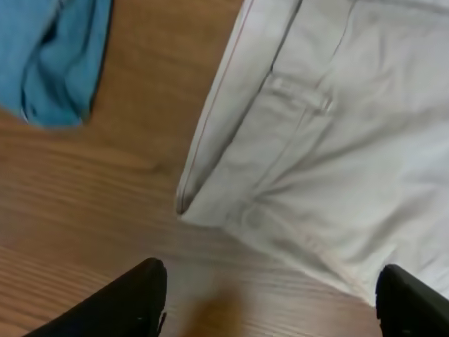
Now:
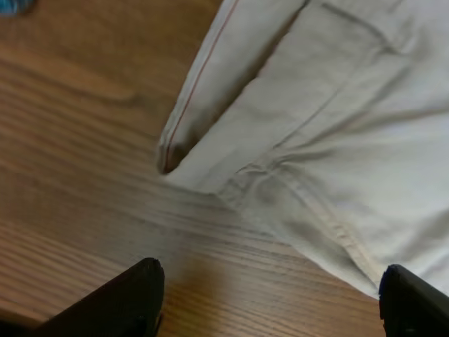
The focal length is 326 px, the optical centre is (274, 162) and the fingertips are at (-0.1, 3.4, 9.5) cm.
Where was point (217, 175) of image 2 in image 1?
[217, 211]
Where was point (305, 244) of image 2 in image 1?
[288, 255]
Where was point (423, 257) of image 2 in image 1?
[377, 254]
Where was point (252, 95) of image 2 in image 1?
[231, 154]
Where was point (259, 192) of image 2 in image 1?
[248, 221]
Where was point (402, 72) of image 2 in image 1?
[330, 124]
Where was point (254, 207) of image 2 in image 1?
[248, 233]
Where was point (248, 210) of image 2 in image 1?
[245, 236]
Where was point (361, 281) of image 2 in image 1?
[335, 279]
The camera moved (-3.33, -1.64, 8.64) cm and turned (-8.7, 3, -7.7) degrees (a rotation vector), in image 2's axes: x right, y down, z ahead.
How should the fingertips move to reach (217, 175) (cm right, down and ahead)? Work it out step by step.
Match in image 1: (217, 211)
Lens distortion: small
With the camera's turn undone = (217, 211) rotated by (8.7, -3, 7.7) degrees = (197, 152)
Disparity in y = 152 - 175 = -23 px
Pixels from centre = 152 - 162 = -10 px
Depth = (focal length × move down - pixels from centre × move ahead) / disparity = (326 × (-1.64) - (-10) × 8.64) / (-23) = (-534.64 - (-86.4)) / (-23) = -448.24 / (-23) = 19.5 cm
Right of the camera = (x - centre x) × depth / focal length = (217 - 274) × 19.5 / 326 = -3.4 cm
Down from the camera = (y - centre y) × depth / focal length = (175 - 162) × 19.5 / 326 = 0.8 cm
Offset = (right, down, depth) - fingertips = (-3.4, 0.8, 19.5) - (-0.1, 3.4, 9.5) = (-3.3, -2.6, 10.0) cm
Would the fingertips close on that exact spot? no
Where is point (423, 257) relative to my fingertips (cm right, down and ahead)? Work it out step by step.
Match in image 1: (377, 254)
Lens distortion: small
With the camera's turn undone = (377, 254) rotated by (8.7, -3, 7.7) degrees = (346, 213)
Disparity in x = 346 - 423 = -77 px
Pixels from centre = 346 - 274 = 72 px
Depth = (focal length × move right - pixels from centre × move ahead) / disparity = (326 × (-3.33) - 72 × 8.64) / (-77) = (-1085.58 - 622.08) / (-77) = -1707.66 / (-77) = 22.2 cm
Right of the camera = (x - centre x) × depth / focal length = (423 - 274) × 22.2 / 326 = 10.1 cm
Down from the camera = (y - centre y) × depth / focal length = (257 - 162) × 22.2 / 326 = 6.5 cm
Offset = (right, down, depth) - fingertips = (10.1, 6.5, 22.2) - (-0.1, 3.4, 9.5) = (10.2, 3.1, 12.7) cm
Would the fingertips close on that exact spot? no
